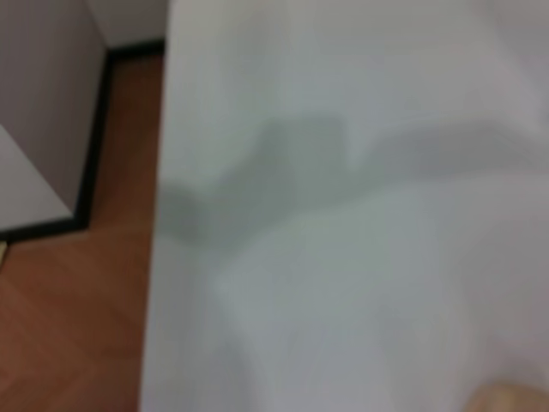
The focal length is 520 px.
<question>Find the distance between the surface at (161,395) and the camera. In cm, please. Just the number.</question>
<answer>36.9</answer>
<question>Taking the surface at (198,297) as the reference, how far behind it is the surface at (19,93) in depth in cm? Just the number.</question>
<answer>86.5</answer>
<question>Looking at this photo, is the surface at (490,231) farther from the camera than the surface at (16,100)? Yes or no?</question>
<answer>No.</answer>
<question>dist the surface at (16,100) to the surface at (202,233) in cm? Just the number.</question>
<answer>103.4</answer>
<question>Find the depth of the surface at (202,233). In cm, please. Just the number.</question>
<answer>44.9</answer>
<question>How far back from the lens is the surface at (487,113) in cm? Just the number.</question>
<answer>47.5</answer>
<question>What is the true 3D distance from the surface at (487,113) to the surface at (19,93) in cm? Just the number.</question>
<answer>116.5</answer>
